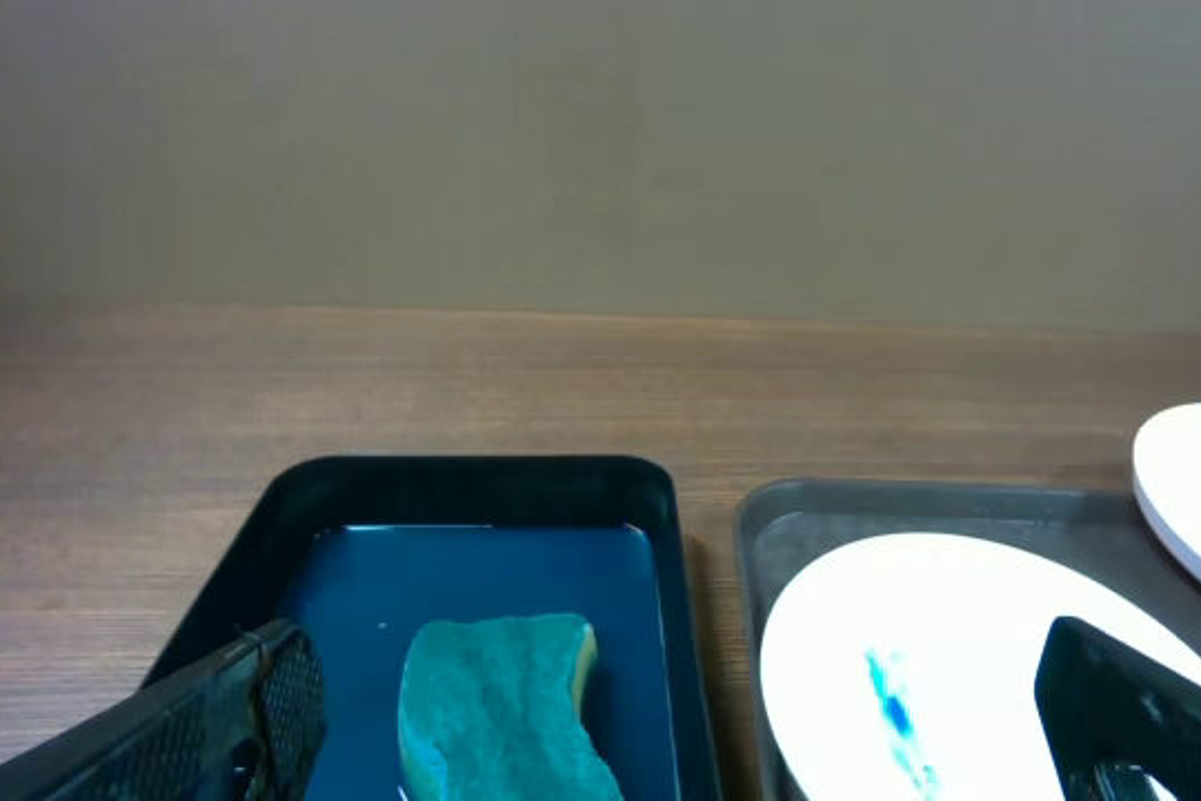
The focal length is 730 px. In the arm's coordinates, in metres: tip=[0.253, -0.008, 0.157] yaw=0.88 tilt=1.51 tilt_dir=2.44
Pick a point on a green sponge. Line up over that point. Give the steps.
Green sponge: pixel (497, 746)
Where the gripper would land: below the image
Error right in the image ≈ -0.049 m
Error up in the image ≈ 0.079 m
Image right, in the arm's axes = (cos(yaw), sin(yaw)) = (cos(0.88), sin(0.88)) = (0.637, 0.771)
Image up, in the arm's axes = (-sin(yaw), cos(yaw)) = (-0.771, 0.637)
Move = error right * image right + error up * image up = -0.049 * (0.637, 0.771) + 0.079 * (-0.771, 0.637) = (-0.092, 0.013) m
Goal = tip + move = (0.253, -0.008) + (-0.092, 0.013) = (0.161, 0.005) m
Length of the move = sqrt((-0.092)^2 + 0.013^2) = 0.093 m
Lined up to begin with (within 0.02 m)? 0.093 >= 0.02, so no
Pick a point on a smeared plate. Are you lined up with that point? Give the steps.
Smeared plate: pixel (908, 624)
Where the gripper would land: below the image
Error right in the image ≈ 0.115 m
Error up in the image ≈ 0.167 m
Image right, in the arm's axes = (cos(yaw), sin(yaw)) = (cos(0.88), sin(0.88)) = (0.637, 0.771)
Image up, in the arm's axes = (-sin(yaw), cos(yaw)) = (-0.771, 0.637)
Move = error right * image right + error up * image up = 0.115 * (0.637, 0.771) + 0.167 * (-0.771, 0.637) = (-0.056, 0.195) m
Goal = tip + move = (0.253, -0.008) + (-0.056, 0.195) = (0.197, 0.187) m
Length of the move = sqrt((-0.056)^2 + 0.195^2) = 0.203 m
Lined up (within 0.02 m)? 0.203 >= 0.02, so no
